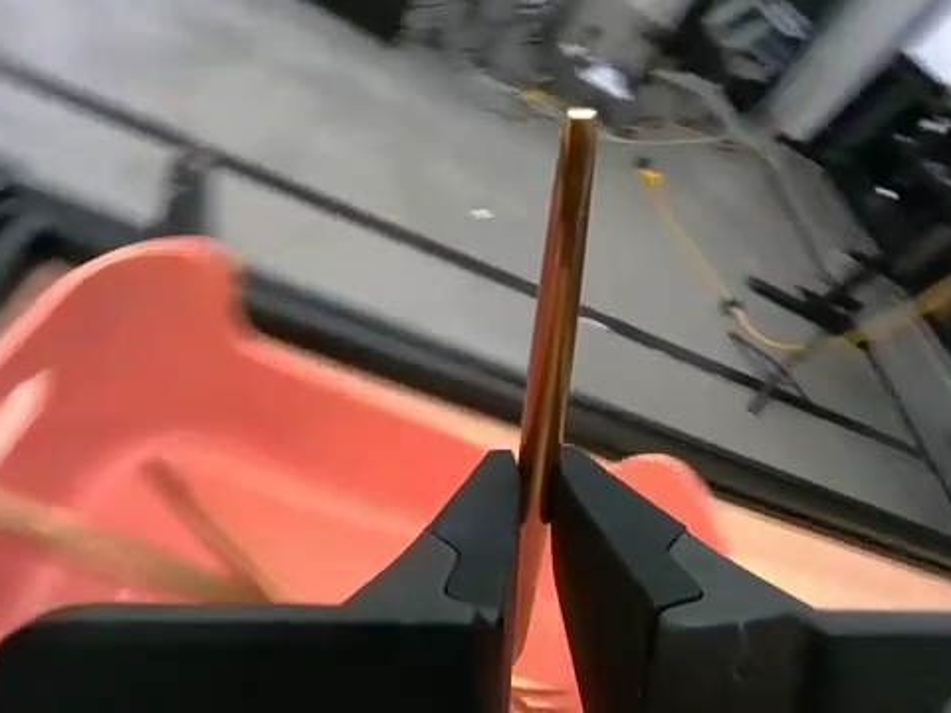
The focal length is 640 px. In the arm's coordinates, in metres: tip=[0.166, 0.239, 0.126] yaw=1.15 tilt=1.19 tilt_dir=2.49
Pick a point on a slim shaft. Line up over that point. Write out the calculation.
Slim shaft: at (575, 167)
Spot straight below the gripper: (528, 474)
Offset right in the picture ~ -0.018 m, after correcting for the viewing angle (in raw pixels, the point is right of the landing spot)
Offset up in the picture ~ 0.023 m
Picture right, in the arm's axes = (cos(yaw), sin(yaw)) = (cos(1.15), sin(1.15)) = (0.408, 0.913)
Picture up, in the arm's axes = (-sin(yaw), cos(yaw)) = (-0.913, 0.408)
Move = offset right * picture right + offset up * picture up = -0.018 * (0.408, 0.913) + 0.023 * (-0.913, 0.408) = (-0.028, -0.007) m
New position = tip + move = (0.166, 0.239) + (-0.028, -0.007) = (0.138, 0.232) m
Length of the move = sqrt((-0.028)**2 + (-0.007)**2) = 0.029 m
Lined up already (within 0.02 m)? 0.029 >= 0.02, so no
